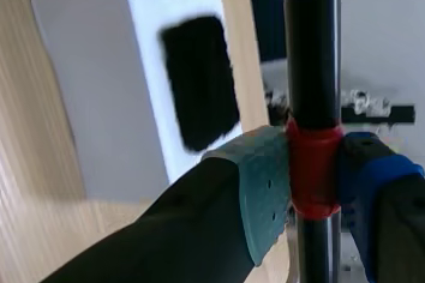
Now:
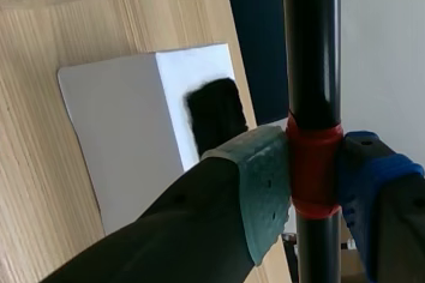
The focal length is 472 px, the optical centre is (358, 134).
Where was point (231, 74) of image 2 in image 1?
[218, 9]
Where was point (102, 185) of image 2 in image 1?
[75, 113]
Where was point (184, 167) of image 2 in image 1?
[153, 104]
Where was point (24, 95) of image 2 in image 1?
out of view
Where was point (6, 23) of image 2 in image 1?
out of view
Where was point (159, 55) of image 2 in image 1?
out of view
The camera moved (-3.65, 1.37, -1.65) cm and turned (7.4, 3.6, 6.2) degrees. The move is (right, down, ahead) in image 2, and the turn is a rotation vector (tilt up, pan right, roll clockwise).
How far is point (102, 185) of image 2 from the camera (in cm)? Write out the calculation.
In image 1: (75, 113)
Lens distortion: small
Without the rotation = (75, 113) rotated by (-7.4, -3.6, -6.2) degrees = (34, 208)
Shift in x = 34 − 102 = -68 px
Pixels from centre = 34 − 358 = -324 px
Depth = (focal length × move right − pixels from centre × move ahead) / shift = (472 × (-3.65) − (-324) × (-1.65)) / (-68) = (-1722.8 − 534.6) / (-68) = -2257.4 / (-68) = 33.2 cm
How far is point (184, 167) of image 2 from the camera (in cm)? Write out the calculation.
In image 1: (153, 104)
Lens distortion: small
Without the rotation = (153, 104) rotated by (-7.4, -3.6, -6.2) degrees = (117, 190)
Shift in x = 117 − 184 = -67 px
Pixels from centre = 117 − 358 = -241 px
Depth = (focal length × move right − pixels from centre × move ahead) / shift = (472 × (-3.65) − (-241) × (-1.65)) / (-67) = (-1722.8 − 397.65) / (-67) = -2120.45 / (-67) = 31.6 cm
